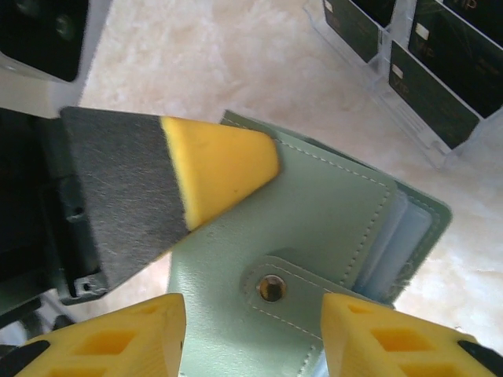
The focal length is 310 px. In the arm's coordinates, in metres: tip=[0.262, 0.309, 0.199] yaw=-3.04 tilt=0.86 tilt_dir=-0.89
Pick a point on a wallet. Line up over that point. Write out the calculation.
Wallet: at (334, 225)
Going straight down, the gripper lands at: (279, 302)
Gap right in the picture ~ 0.019 m
Gap up in the picture ~ 0.026 m
Picture right, in the arm's axes = (cos(yaw), sin(yaw)) = (cos(-3.04), sin(-3.04)) = (-0.995, -0.101)
Picture up, in the arm's axes = (-sin(yaw), cos(yaw)) = (0.101, -0.995)
Move = gap right * picture right + gap up * picture up = 0.019 * (-0.995, -0.101) + 0.026 * (0.101, -0.995) = (-0.016, -0.028) m
Target = tip + move = (0.262, 0.309) + (-0.016, -0.028) = (0.246, 0.281) m
Length of the move = sqrt((-0.016)**2 + (-0.028)**2) = 0.032 m
Already lined up (within 0.02 m)? 0.032 >= 0.02, so no
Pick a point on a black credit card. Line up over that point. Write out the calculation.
Black credit card: at (448, 117)
Going straight down, the gripper lands at: (279, 302)
Gap right in the picture ~ 0.064 m
Gap up in the picture ~ 0.112 m
Picture right, in the arm's axes = (cos(yaw), sin(yaw)) = (cos(-3.04), sin(-3.04)) = (-0.995, -0.101)
Picture up, in the arm's axes = (-sin(yaw), cos(yaw)) = (0.101, -0.995)
Move = gap right * picture right + gap up * picture up = 0.064 * (-0.995, -0.101) + 0.112 * (0.101, -0.995) = (-0.052, -0.118) m
Target = tip + move = (0.262, 0.309) + (-0.052, -0.118) = (0.210, 0.191) m
Length of the move = sqrt((-0.052)**2 + (-0.118)**2) = 0.129 m
Already lined up (within 0.02 m)? 0.129 >= 0.02, so no
